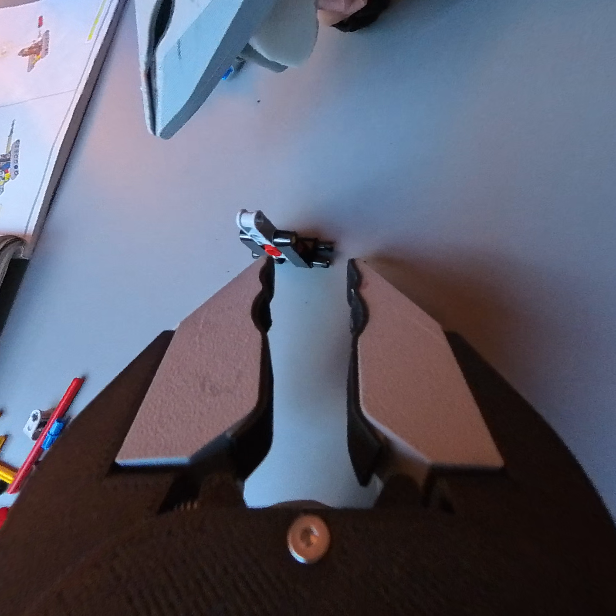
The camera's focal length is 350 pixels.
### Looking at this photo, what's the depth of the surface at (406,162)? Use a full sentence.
The range from the camera to the surface at (406,162) is 16.6 cm.

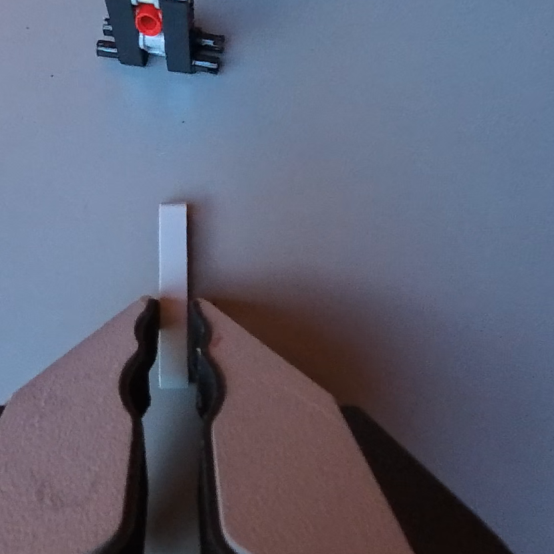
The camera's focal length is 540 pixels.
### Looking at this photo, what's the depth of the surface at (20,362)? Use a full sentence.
The range from the camera to the surface at (20,362) is 14.1 cm.

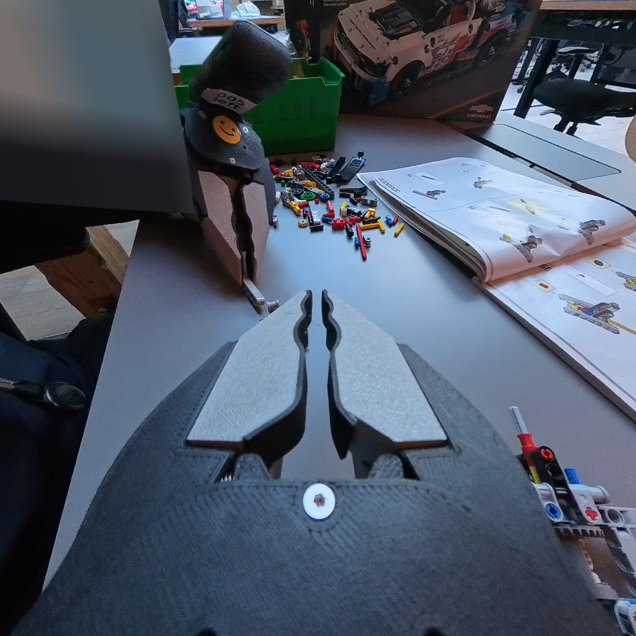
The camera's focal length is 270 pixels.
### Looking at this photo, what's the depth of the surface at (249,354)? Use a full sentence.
The range from the camera to the surface at (249,354) is 9.0 cm.

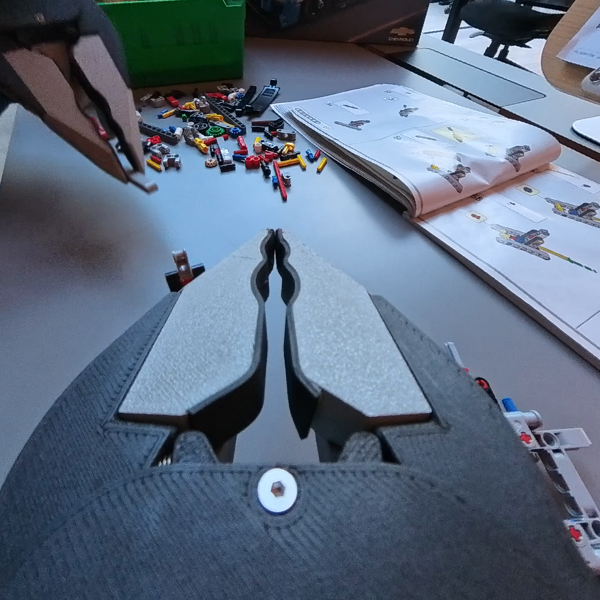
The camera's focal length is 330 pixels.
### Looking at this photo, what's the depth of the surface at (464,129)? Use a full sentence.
The range from the camera to the surface at (464,129) is 35.7 cm.

